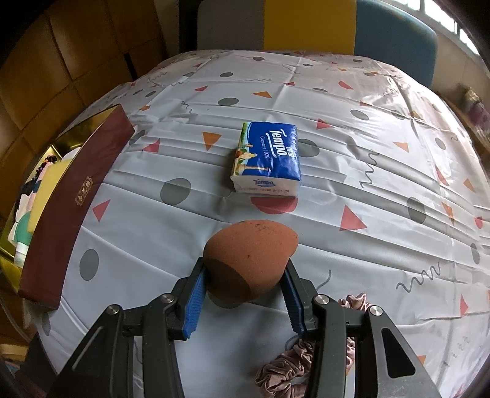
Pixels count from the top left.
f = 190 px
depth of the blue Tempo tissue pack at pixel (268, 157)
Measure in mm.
Roughly 141 millimetres.

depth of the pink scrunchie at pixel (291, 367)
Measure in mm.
Roughly 75 millimetres.

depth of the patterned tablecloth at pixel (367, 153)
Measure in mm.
Roughly 172 millimetres.

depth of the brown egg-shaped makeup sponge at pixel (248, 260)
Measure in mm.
Roughly 94 millimetres.

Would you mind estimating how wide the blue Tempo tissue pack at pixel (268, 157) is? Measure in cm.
It's about 5.1 centimetres across.

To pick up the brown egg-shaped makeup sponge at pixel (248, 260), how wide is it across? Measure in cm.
My estimate is 5.0 centimetres.

